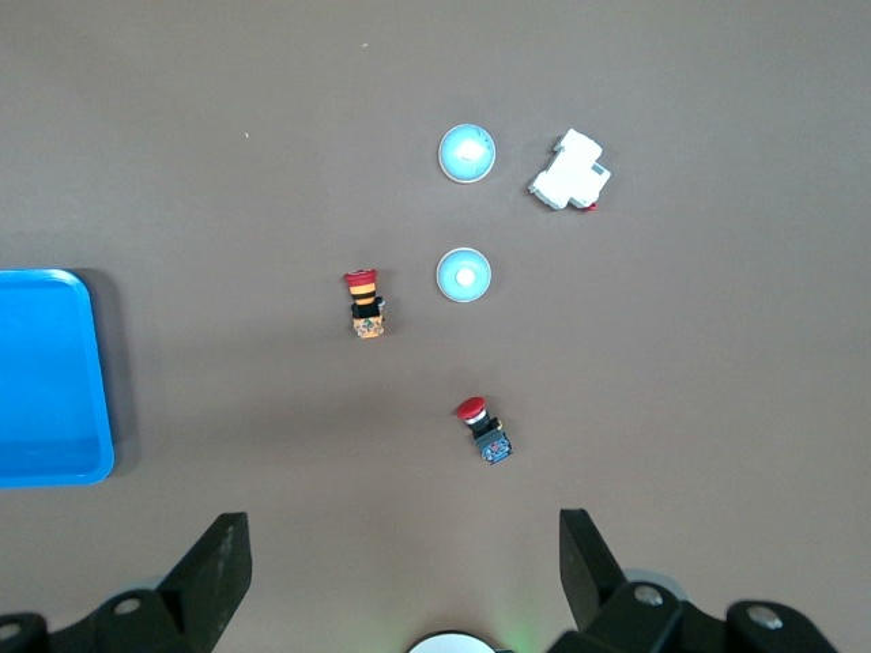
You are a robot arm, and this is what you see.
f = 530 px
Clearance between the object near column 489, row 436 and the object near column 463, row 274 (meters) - 0.122 m
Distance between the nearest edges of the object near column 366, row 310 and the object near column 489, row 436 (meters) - 0.130 m
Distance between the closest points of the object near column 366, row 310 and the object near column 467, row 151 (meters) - 0.137 m
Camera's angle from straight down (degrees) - 10°
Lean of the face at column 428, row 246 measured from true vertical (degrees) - 90°
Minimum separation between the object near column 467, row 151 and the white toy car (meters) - 0.050 m
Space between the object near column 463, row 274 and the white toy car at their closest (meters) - 0.089 m
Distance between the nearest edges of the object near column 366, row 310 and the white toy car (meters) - 0.195 m
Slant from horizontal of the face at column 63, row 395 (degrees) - 1°
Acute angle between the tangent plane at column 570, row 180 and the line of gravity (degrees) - 89°
